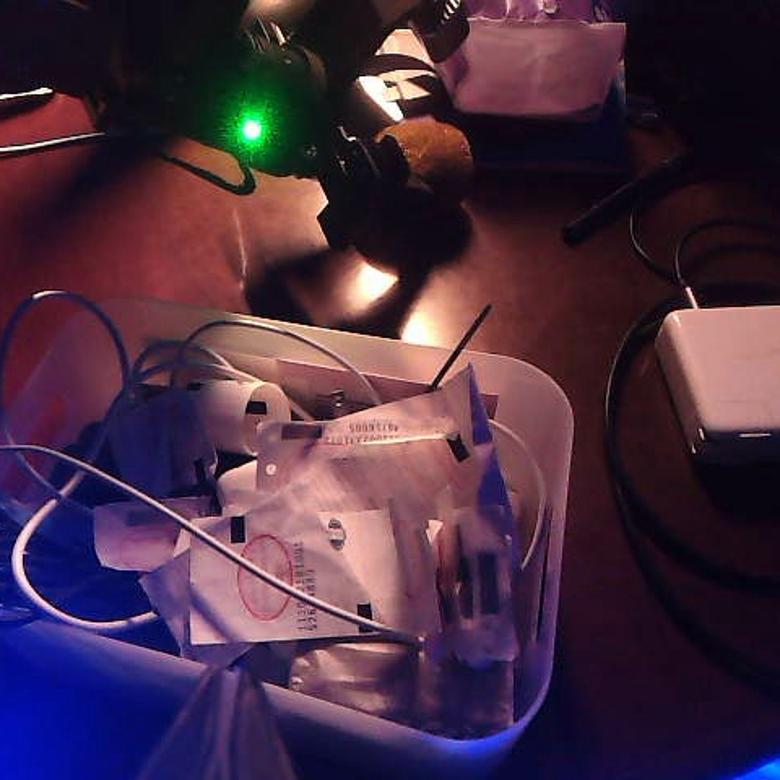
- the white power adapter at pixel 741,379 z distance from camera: 35.3 centimeters.
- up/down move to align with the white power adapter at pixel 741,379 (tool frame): Down by 10.0 centimeters.
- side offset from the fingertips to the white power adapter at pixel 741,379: Right by 21.4 centimeters.
